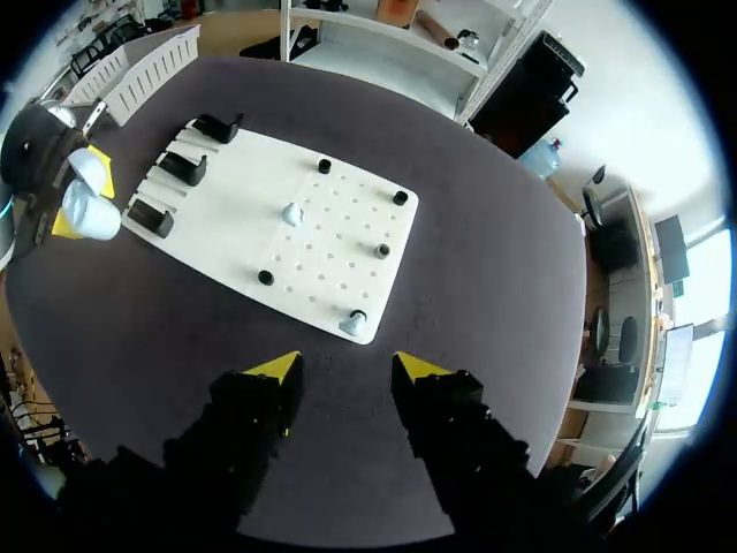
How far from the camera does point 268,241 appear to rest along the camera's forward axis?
201 mm

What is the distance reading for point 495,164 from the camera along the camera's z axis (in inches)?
11.75

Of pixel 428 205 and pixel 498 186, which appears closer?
pixel 428 205

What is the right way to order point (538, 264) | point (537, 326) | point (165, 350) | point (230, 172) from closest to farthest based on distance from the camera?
1. point (165, 350)
2. point (230, 172)
3. point (537, 326)
4. point (538, 264)

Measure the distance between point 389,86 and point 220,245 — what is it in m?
1.452

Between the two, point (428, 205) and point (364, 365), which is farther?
point (428, 205)

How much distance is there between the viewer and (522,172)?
1.024 feet

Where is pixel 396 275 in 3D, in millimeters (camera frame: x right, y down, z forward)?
(39, 7, 223)

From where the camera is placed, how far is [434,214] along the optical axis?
0.815 ft

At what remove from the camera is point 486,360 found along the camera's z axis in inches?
8.71

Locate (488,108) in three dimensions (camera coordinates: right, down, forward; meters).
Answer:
(0.824, -0.979, 1.083)

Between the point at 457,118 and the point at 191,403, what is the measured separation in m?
1.558

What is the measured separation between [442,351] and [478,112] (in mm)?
1623

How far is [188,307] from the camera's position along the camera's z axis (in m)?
0.179

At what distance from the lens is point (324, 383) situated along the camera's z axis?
0.188 metres

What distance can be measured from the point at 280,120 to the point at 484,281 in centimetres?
30.1

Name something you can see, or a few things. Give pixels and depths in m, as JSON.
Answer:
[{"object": "white earbud", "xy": [354, 326], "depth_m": 0.168}]

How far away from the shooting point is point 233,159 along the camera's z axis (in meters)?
0.213
